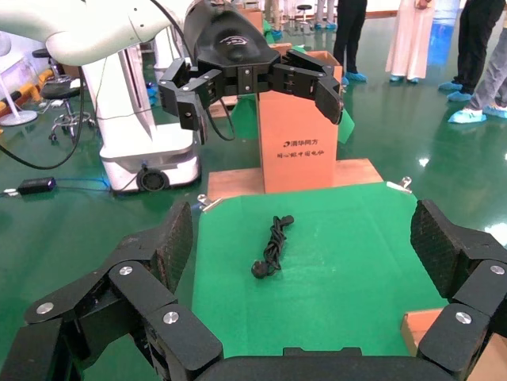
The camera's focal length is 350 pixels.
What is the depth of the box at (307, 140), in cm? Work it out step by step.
Real span ≈ 41.8 cm
Edges: (260, 142), (337, 139)
Span in the image = √((337 − 260)² + (142 − 139)²) = 77 px
Distance = focal length × real span / span in the image = 350 × 41.8 / 77 = 190.0 cm
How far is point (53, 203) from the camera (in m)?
2.318
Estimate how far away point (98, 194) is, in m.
2.394
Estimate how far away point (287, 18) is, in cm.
549.6
